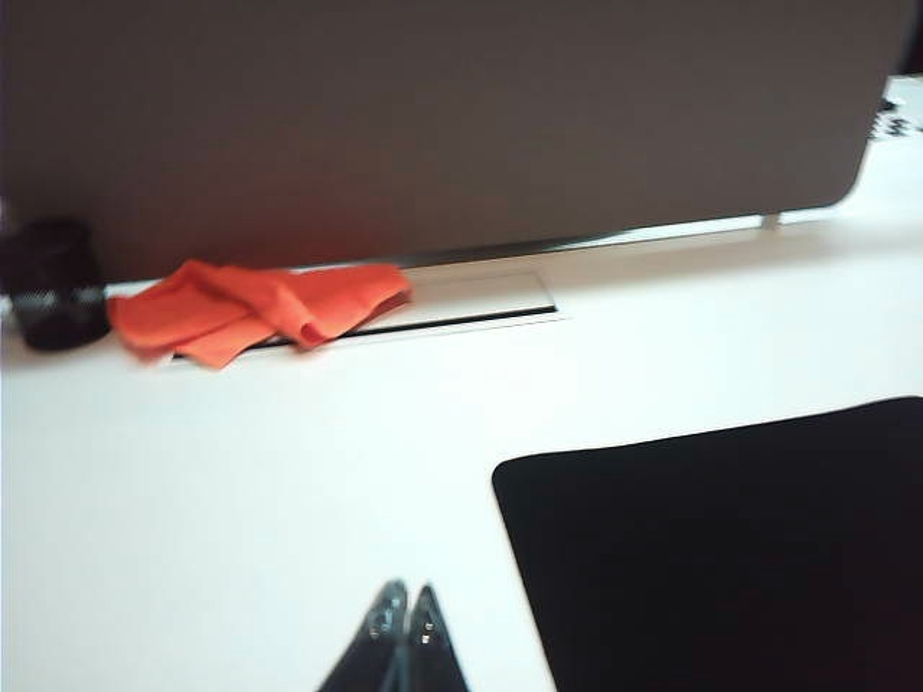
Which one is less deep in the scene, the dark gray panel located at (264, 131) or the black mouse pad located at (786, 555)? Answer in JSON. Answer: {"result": "black mouse pad"}
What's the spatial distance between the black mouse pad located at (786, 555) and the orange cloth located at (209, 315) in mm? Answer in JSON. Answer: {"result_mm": 547}
